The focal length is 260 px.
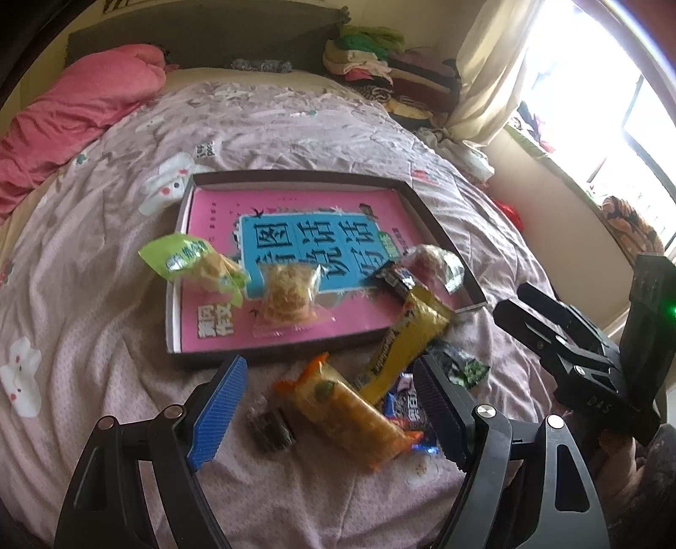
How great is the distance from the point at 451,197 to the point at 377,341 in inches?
15.12

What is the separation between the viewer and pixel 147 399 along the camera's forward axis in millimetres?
134

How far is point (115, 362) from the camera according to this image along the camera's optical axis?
0.443ft

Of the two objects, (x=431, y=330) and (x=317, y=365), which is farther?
(x=431, y=330)

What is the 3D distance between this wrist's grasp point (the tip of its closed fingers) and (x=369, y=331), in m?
0.067

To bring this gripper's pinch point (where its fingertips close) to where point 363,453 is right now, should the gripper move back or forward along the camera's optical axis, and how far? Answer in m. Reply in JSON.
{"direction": "forward", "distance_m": 0.020}

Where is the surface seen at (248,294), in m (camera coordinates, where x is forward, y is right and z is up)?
(0.221, -0.074, -0.005)

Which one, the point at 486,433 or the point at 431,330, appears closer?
the point at 486,433

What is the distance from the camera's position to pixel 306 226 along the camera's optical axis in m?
0.288

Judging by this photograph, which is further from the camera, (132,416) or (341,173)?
(341,173)

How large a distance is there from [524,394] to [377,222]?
286 millimetres

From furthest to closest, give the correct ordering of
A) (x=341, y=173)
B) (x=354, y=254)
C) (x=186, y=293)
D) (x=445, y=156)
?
(x=445, y=156) > (x=341, y=173) > (x=354, y=254) > (x=186, y=293)

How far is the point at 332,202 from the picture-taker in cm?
32.7

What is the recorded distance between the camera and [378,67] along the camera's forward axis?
3.869ft

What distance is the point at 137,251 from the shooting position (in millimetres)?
201

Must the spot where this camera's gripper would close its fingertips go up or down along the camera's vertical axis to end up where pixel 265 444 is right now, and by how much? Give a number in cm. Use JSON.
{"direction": "down", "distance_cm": 6.8}

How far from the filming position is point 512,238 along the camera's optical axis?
42.5 centimetres

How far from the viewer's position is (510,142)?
127.2 cm

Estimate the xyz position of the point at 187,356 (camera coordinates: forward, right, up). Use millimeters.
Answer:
(149, -95, -44)

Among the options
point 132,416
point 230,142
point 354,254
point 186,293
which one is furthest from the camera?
point 230,142

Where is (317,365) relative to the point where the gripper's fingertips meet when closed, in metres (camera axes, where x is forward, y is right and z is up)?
(0.029, -0.009, -0.014)

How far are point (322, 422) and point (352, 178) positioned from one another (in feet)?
1.003

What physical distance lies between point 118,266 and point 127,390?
0.121 m

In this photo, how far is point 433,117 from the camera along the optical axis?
141.6 centimetres

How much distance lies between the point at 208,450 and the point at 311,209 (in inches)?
11.17

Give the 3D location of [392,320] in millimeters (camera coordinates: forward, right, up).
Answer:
(240, 56, -29)

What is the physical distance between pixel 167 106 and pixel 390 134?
637 mm
